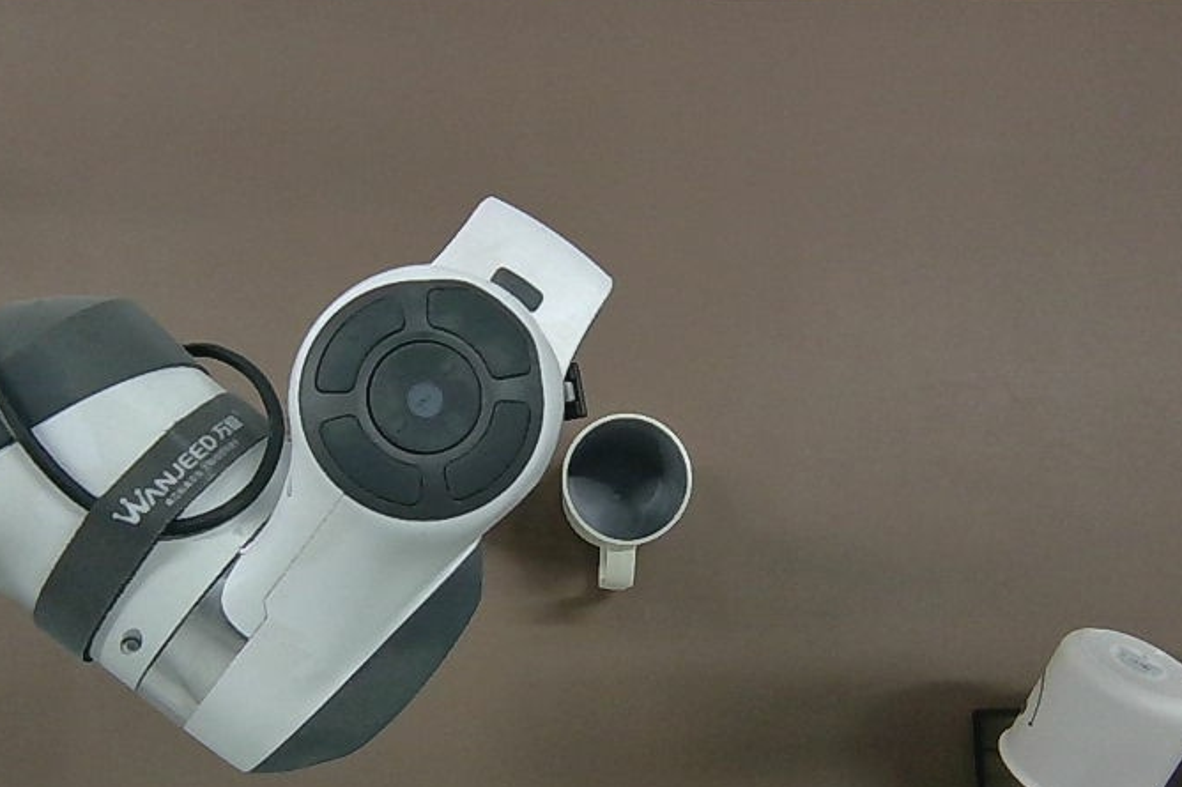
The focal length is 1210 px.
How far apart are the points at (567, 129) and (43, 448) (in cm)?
61.0
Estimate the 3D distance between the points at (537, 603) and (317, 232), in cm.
31.3
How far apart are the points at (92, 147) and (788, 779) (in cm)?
67.2
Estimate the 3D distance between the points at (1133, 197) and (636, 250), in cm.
36.3
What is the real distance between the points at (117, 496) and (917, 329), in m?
0.667
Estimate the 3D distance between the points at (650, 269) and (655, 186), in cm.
6.2
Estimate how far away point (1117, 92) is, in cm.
88.5
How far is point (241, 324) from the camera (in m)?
0.876
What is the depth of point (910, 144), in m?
0.886
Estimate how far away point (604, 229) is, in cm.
87.8
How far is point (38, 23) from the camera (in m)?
0.889
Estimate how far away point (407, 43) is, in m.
0.891
